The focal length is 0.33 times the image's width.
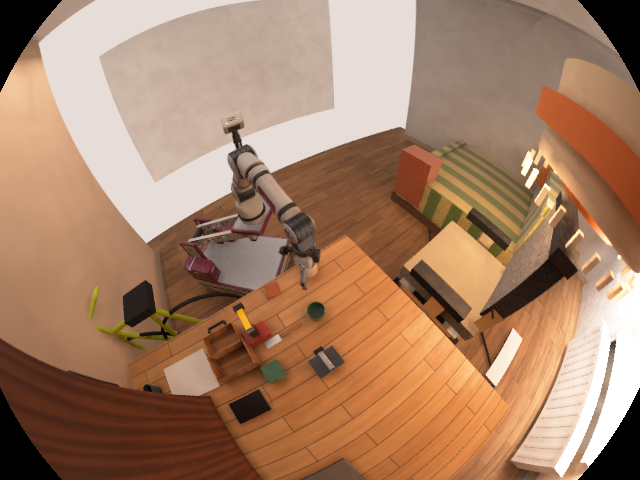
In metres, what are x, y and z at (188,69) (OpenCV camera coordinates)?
(-2.210, -2.865, 2.251)

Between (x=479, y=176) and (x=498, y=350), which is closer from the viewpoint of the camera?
(x=498, y=350)

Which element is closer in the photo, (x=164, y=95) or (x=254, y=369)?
(x=254, y=369)

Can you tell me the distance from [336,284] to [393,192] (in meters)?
1.610

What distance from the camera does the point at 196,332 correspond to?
2.765ft

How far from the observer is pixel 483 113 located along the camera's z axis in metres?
1.907

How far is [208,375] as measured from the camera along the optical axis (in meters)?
0.714

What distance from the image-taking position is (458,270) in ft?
3.630

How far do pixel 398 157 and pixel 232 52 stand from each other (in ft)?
11.304

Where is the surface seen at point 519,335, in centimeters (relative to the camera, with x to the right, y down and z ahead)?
(182.9, 87.5, 118.5)

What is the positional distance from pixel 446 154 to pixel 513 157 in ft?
3.581

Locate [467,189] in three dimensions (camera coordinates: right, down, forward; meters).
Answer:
(1.469, -0.503, 1.720)

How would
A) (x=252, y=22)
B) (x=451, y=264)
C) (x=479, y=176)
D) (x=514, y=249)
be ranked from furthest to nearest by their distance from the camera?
(x=252, y=22)
(x=479, y=176)
(x=514, y=249)
(x=451, y=264)

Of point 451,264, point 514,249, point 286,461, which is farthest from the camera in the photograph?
point 514,249

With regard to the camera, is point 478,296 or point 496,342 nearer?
point 478,296

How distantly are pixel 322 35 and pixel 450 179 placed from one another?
4.079m

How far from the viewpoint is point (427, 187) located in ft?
5.805

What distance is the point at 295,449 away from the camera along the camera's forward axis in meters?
0.527

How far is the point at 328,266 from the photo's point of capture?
103.9cm

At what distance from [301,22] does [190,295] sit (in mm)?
4963

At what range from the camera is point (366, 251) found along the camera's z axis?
6.361ft

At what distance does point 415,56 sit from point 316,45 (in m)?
2.213

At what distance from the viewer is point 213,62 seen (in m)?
2.421
